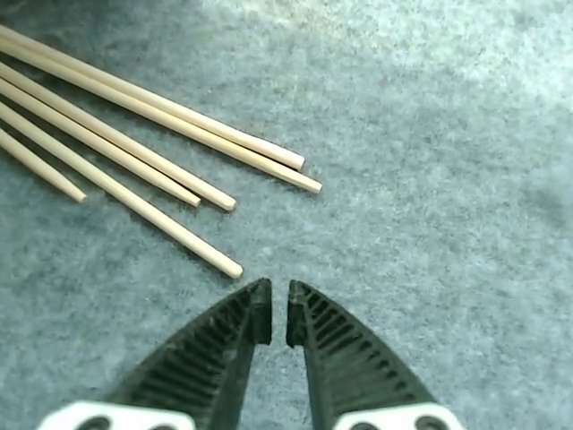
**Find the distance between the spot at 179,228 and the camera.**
16.2 centimeters, roughly.

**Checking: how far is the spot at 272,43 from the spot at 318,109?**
Just about 4.0 centimeters.

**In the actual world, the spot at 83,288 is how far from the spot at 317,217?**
I'd say 9.6 centimeters.

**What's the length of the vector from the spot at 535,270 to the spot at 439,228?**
I get 4.4 centimeters.

